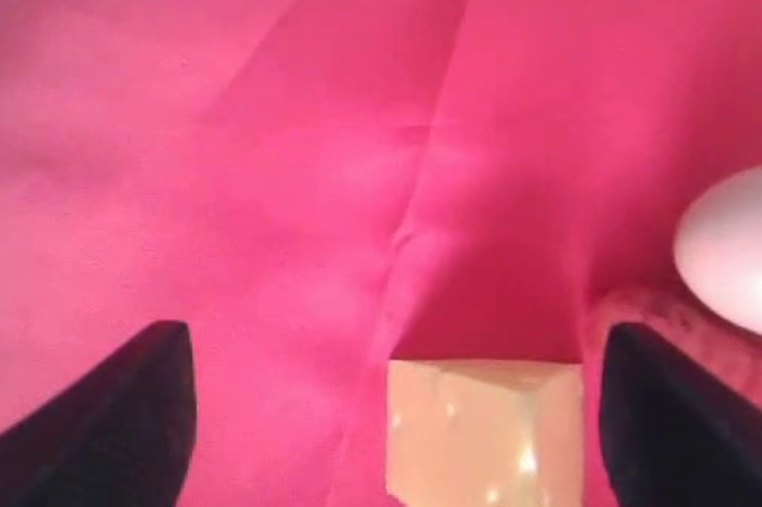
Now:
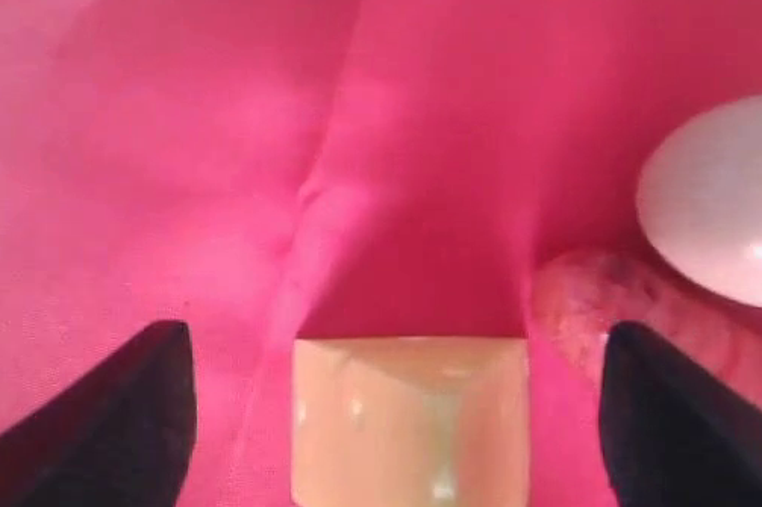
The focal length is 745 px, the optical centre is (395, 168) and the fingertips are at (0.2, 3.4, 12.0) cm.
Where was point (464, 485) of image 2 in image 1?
[541, 466]
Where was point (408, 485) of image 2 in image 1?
[498, 463]
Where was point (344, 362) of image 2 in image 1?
[438, 374]
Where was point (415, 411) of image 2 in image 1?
[504, 407]
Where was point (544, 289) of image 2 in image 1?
[597, 321]
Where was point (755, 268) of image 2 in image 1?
out of view
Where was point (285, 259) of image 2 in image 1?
[382, 292]
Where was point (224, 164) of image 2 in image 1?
[333, 212]
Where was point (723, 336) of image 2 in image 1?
[745, 362]
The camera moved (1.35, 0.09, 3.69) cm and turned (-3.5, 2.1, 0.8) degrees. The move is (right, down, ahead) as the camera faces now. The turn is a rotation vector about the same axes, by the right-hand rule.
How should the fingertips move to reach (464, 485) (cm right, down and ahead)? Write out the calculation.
Match in image 1: (541, 466)
Lens distortion: small
Without the rotation = (541, 466) rotated by (3.5, -2.1, -0.8) degrees = (514, 411)
Shift in y = 411 - 485 = -74 px
Pixels from centre = 411 - 168 = 243 px
Depth = (focal length * move down - pixels from centre * move ahead) / shift = (745 * 0.09 - 243 * 3.69) / (-74) = (67.05 - 896.67) / (-74) = -829.62 / (-74) = 11.2 cm
Right of the camera = (x - centre x) * depth / focal length = (464 - 395) * 11.2 / 745 = 1.0 cm
Down from the camera = (y - centre y) * depth / focal length = (485 - 168) * 11.2 / 745 = 4.8 cm
Offset = (right, down, depth) - fingertips = (1.0, 4.8, 11.2) - (0.2, 3.4, 12.0) = (0.8, 1.4, -0.8) cm
Would closing now pinch that exact spot? yes
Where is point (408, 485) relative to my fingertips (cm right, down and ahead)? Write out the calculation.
Match in image 1: (498, 463)
Lens distortion: small
Without the rotation = (498, 463) rotated by (3.5, -2.1, -0.8) degrees = (472, 409)
Shift in y = 409 - 485 = -76 px
Pixels from centre = 409 - 168 = 241 px
Depth = (focal length * move down - pixels from centre * move ahead) / shift = (745 * 0.09 - 241 * 3.69) / (-76) = (67.05 - 889.29) / (-76) = -822.24 / (-76) = 10.8 cm
Right of the camera = (x - centre x) * depth / focal length = (408 - 395) * 10.8 / 745 = 0.2 cm
Down from the camera = (y - centre y) * depth / focal length = (485 - 168) * 10.8 / 745 = 4.6 cm
Offset = (right, down, depth) - fingertips = (0.2, 4.6, 10.8) - (0.2, 3.4, 12.0) = (0.0, 1.2, -1.2) cm
Would closing now pinch that exact spot? yes
